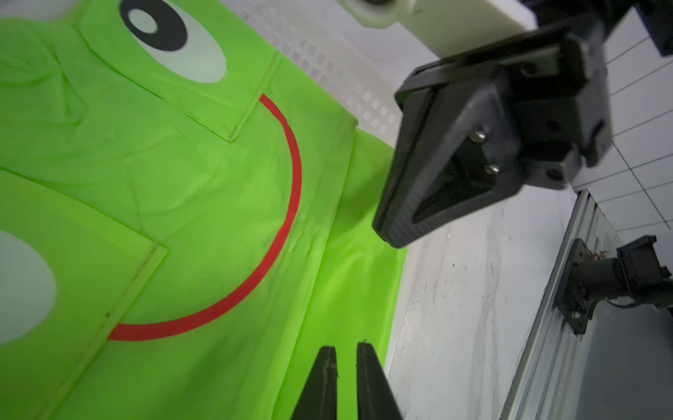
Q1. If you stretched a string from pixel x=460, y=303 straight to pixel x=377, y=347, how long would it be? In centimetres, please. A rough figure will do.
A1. It's about 20 centimetres.

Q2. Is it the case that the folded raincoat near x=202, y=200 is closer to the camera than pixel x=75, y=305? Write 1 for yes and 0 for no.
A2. 0

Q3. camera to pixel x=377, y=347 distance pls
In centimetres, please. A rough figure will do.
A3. Somewhere near 18 centimetres.

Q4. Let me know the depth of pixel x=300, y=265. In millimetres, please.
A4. It's 173 millimetres away.

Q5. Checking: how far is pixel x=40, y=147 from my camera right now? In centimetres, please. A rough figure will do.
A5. Close to 13 centimetres.

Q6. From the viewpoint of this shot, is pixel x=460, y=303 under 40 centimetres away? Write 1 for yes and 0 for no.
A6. 1

